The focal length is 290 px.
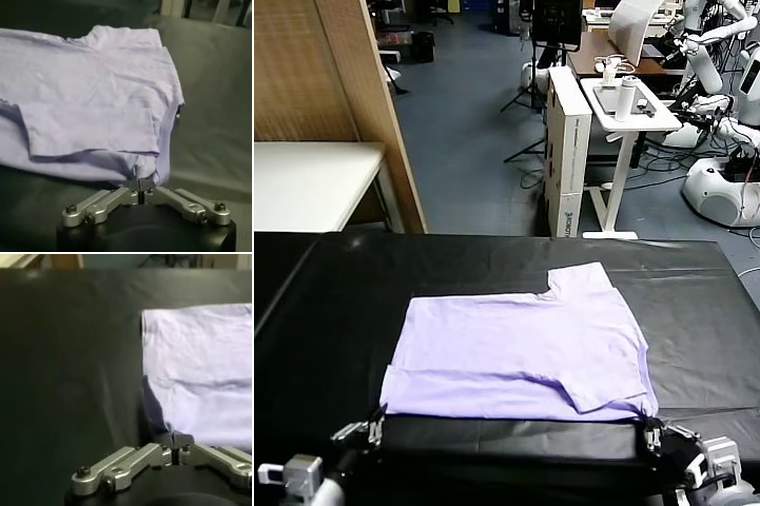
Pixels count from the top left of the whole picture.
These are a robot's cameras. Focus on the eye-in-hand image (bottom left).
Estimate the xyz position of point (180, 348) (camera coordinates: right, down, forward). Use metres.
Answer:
(0.067, -0.039, 0.351)

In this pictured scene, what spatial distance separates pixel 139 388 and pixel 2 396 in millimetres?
135

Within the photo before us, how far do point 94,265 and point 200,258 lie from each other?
1892 millimetres

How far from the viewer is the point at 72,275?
1.962 ft

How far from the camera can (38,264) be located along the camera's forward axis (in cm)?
114.9

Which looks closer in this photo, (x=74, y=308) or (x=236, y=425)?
(x=236, y=425)

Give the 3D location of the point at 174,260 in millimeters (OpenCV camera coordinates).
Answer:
(584, -1425, 3405)

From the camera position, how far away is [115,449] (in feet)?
0.805

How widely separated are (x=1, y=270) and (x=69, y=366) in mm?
408

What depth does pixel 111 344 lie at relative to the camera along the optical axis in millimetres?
379

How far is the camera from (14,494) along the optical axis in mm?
219

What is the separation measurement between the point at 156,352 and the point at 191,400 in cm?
8.7

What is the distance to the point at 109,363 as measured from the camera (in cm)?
34.5

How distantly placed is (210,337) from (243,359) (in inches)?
2.29

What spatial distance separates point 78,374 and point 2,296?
0.283 meters

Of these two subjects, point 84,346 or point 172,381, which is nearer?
point 172,381

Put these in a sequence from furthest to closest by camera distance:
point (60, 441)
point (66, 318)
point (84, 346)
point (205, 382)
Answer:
point (66, 318)
point (84, 346)
point (205, 382)
point (60, 441)

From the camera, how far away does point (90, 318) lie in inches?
17.36

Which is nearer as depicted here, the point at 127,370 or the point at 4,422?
the point at 4,422

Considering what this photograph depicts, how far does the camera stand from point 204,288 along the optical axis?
532 mm

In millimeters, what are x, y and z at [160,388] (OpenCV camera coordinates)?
(34, 8, 288)

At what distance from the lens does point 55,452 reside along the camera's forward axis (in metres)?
0.247

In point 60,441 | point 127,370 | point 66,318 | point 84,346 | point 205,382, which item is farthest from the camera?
point 66,318
